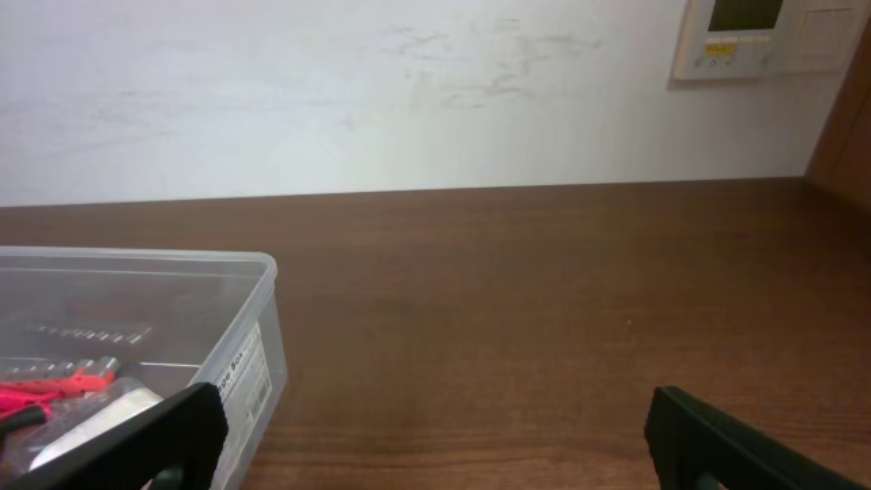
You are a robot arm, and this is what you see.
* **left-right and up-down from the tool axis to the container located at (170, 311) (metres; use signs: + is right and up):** -0.19, -0.10
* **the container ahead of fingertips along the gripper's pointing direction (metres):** 0.19
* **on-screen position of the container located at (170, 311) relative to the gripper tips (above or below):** above
